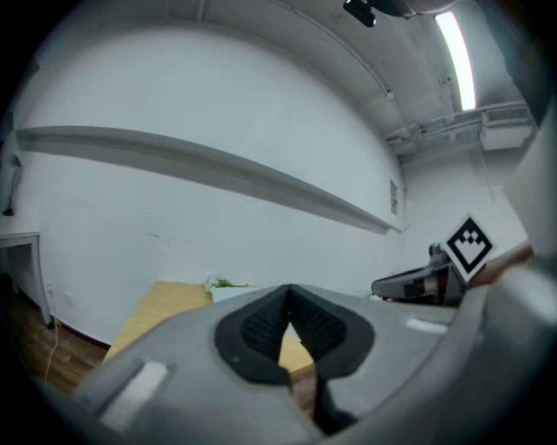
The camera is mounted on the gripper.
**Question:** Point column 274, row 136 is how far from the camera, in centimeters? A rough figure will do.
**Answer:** 83

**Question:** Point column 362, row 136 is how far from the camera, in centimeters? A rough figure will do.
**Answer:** 149

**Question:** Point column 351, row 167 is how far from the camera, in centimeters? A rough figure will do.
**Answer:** 128

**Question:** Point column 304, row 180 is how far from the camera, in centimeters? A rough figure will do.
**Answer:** 95

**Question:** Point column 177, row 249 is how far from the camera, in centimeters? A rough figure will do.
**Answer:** 68

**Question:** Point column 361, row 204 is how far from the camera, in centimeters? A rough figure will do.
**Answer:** 135

